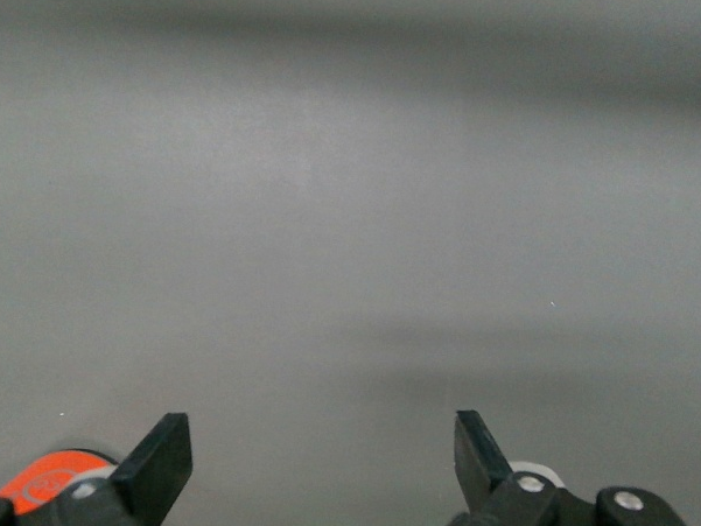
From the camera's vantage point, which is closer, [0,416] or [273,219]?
[273,219]

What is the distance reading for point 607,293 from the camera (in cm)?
62.0

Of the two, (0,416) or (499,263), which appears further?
(0,416)

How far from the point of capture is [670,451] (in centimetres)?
64.1

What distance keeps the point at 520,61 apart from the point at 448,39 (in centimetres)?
9.9

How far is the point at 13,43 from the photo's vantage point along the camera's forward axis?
1.981ft

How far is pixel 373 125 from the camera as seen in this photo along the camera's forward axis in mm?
604

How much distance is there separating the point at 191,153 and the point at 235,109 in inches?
3.29

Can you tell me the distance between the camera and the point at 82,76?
606 millimetres

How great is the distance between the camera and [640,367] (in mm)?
630

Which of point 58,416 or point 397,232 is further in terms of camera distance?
point 58,416

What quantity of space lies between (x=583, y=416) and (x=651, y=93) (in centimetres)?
45.0

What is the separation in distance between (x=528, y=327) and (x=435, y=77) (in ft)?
1.19

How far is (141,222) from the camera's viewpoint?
624 mm

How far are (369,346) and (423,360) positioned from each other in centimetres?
8.0

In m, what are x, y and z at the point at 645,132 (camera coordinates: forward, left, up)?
(0.596, -0.392, 0.174)

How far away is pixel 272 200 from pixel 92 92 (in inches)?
11.04

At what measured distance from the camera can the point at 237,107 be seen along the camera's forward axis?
606 mm

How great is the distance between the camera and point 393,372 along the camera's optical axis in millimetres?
638

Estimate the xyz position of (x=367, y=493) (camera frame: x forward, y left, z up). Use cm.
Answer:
(65.8, -2.6, -34.1)

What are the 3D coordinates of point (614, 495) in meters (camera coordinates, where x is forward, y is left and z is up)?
(0.100, -0.059, -0.052)
